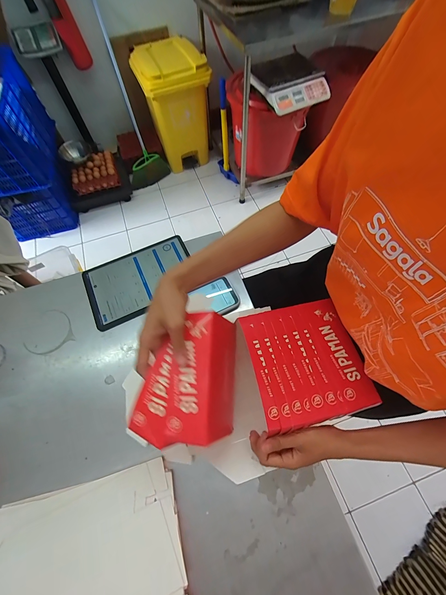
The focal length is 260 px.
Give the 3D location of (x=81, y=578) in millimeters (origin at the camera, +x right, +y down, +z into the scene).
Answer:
(-202, 402, 371)

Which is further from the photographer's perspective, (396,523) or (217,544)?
(396,523)

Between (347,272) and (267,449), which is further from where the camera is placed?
(267,449)

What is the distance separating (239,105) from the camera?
4.776ft

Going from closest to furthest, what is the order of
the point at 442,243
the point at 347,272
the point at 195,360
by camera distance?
the point at 442,243 → the point at 347,272 → the point at 195,360

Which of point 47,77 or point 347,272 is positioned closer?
point 347,272

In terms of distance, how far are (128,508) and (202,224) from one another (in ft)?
5.442

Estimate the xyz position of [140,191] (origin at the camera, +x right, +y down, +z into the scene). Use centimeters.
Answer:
(-56.3, -72.7, 177.3)

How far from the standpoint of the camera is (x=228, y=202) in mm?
1786

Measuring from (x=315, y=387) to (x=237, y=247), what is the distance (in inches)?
9.36

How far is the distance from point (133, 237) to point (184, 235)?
1.121 feet

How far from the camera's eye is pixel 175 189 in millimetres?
1843

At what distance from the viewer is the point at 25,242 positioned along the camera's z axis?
5.386 feet

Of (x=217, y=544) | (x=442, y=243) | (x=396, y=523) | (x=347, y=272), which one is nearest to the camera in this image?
(x=442, y=243)

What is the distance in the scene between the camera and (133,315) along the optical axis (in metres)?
0.573

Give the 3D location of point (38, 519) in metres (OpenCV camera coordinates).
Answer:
(-0.286, 0.343, 0.402)

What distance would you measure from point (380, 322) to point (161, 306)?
0.898 ft

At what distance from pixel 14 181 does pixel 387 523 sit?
226.6cm

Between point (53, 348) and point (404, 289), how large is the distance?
0.620 m

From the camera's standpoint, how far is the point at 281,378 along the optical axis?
386 millimetres

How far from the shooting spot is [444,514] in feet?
3.353

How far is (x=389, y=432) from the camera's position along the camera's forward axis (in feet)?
1.188

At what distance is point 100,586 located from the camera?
36.8 centimetres
